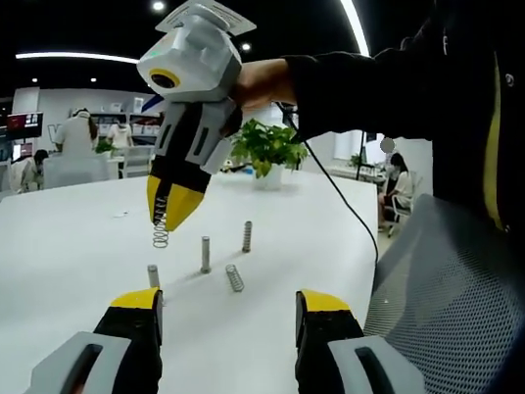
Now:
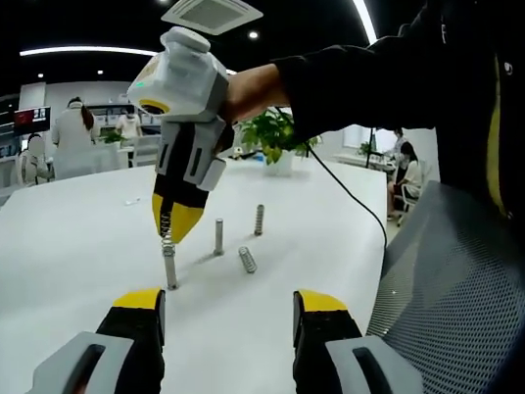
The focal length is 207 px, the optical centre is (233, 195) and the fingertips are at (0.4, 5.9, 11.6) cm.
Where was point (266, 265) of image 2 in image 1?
[254, 282]
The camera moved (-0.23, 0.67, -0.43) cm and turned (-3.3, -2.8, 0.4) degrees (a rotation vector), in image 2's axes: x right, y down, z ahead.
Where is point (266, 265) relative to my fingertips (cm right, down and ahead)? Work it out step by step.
Same point in image 1: (254, 282)
Lens distortion: small
Without the rotation = (254, 282) rotated by (3.3, 2.8, -0.4) degrees = (264, 269)
Shift in y = 269 - 265 = 4 px, too small to triangulate
Depth: about 29.6 cm
Right of the camera: about 5.0 cm
Down from the camera: about 10.5 cm
From the fingertips = (right, down, depth) - fingertips = (5.0, 10.5, 29.6) - (0.4, 5.9, 11.6) = (4.6, 4.6, 18.0) cm
Between the fingers? no
